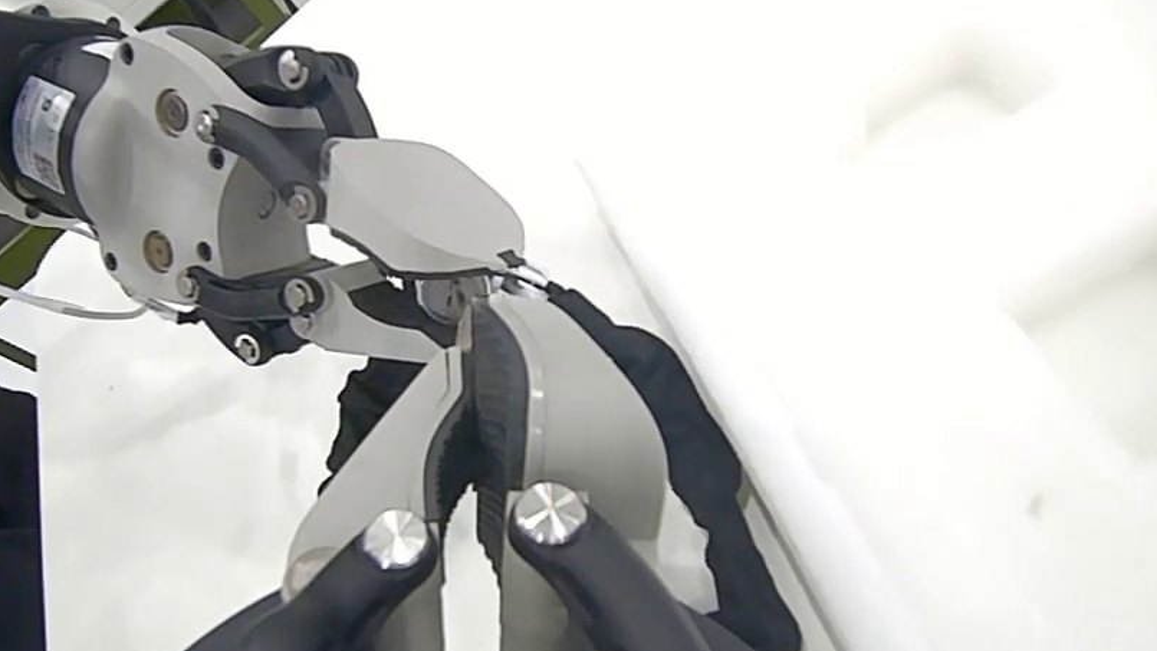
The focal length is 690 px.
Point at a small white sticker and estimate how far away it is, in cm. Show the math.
Position in the image: (42, 107)
Opposite edges: (35, 182), (47, 82)
Size in pixels = sqrt((47 - 35)^2 + (182 - 82)^2) = 101 px
Actual size: about 2.8 cm
Distance = focal length * actual size / size in pixels = 690 * 2.8 / 101 = 19.1 cm
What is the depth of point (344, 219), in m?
0.159
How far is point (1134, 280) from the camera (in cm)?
16.8
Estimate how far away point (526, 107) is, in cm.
33.9
